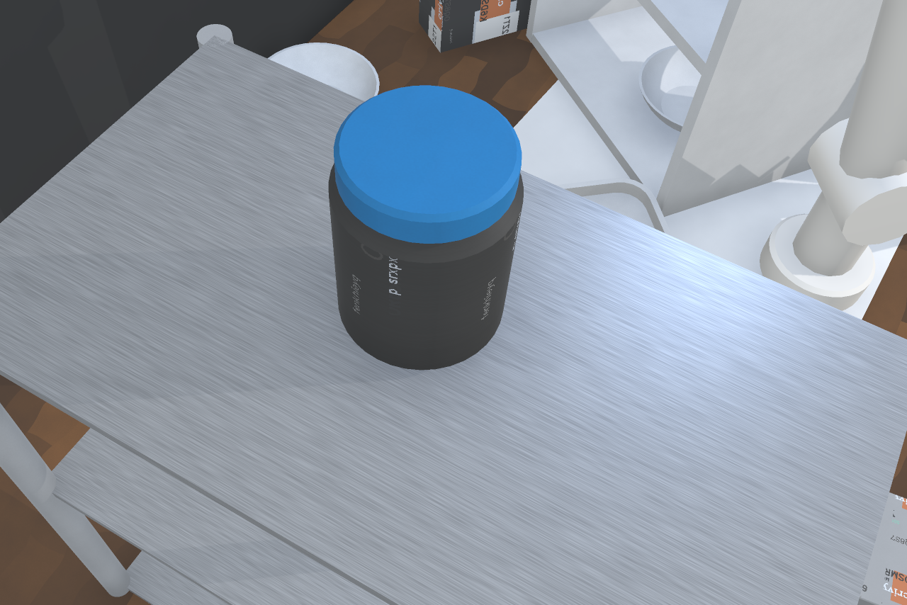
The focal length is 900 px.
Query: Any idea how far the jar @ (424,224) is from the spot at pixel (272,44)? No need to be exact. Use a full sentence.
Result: The 3D distance between the jar @ (424,224) and the spot at pixel (272,44) comes to 765 mm.
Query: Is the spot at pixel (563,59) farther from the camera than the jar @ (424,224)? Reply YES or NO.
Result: YES
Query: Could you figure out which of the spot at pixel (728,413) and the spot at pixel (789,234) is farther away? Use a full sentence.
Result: When the spot at pixel (728,413) and the spot at pixel (789,234) are compared by camera distance, the farther is the spot at pixel (789,234).
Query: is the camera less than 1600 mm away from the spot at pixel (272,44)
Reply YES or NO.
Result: YES
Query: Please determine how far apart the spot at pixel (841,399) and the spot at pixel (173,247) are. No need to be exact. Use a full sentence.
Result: A string stretched from the spot at pixel (841,399) to the spot at pixel (173,247) would measure 295 mm.
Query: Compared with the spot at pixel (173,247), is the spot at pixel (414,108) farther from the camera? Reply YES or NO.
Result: NO
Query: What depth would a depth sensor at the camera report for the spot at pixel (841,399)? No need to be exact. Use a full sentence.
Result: In camera coordinates, the spot at pixel (841,399) has a depth of 374 mm.
